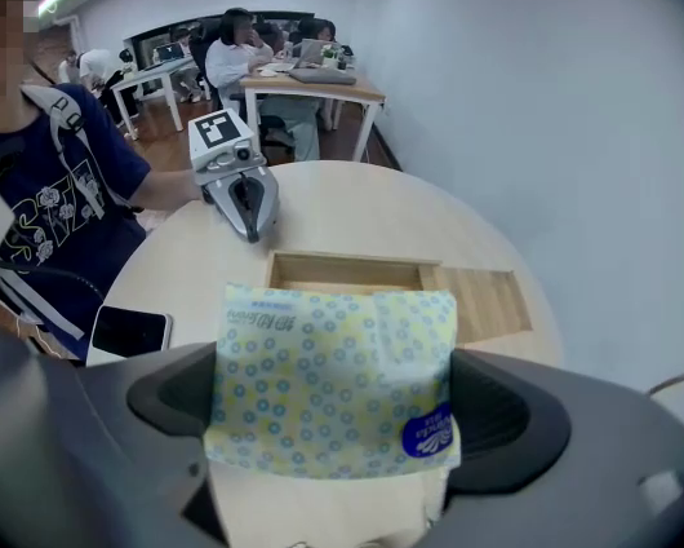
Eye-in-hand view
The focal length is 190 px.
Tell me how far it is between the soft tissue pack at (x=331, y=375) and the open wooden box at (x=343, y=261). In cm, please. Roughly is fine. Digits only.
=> 17
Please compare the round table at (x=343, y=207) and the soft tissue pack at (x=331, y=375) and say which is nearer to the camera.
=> soft tissue pack
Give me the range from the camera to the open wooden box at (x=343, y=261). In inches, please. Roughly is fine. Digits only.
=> 9
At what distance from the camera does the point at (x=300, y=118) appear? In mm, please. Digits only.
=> 1030
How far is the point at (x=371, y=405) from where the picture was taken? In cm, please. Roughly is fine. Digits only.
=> 7
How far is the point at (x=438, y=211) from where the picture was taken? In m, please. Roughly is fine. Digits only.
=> 0.43
